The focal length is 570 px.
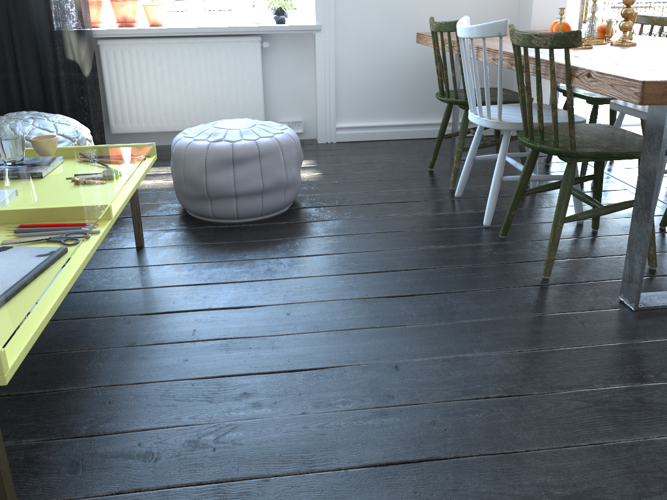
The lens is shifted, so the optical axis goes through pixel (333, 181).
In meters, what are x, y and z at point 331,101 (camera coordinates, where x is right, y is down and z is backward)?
(-0.01, -0.53, -3.77)

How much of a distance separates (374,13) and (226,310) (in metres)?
2.45

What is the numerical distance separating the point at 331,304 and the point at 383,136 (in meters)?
2.21

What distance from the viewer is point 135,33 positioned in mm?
3493

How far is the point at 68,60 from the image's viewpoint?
3.42m

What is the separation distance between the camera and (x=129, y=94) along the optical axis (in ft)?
12.0

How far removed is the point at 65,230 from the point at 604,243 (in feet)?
28.2

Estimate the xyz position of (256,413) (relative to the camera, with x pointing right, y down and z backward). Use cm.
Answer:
(-18, 54, -134)

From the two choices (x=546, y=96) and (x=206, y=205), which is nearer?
(x=206, y=205)

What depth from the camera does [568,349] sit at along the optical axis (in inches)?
61.8

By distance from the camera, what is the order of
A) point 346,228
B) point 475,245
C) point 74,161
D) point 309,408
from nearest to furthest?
point 309,408, point 475,245, point 346,228, point 74,161

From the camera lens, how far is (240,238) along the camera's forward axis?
235 centimetres

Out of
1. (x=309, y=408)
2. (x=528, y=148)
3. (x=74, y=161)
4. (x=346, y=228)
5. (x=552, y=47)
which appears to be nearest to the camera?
(x=309, y=408)

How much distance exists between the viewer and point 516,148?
3.65m

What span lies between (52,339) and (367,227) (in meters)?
1.25

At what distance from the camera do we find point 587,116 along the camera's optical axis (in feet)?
14.7

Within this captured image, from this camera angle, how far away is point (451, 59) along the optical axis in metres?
2.74

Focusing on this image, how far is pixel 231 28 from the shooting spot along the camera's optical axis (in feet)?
11.7

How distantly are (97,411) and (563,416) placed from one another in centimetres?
109

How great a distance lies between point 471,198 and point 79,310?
178cm

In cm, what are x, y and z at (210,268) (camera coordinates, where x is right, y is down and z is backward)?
(-45, 32, -208)

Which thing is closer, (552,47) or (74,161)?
(552,47)

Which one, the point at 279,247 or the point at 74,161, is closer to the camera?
the point at 279,247
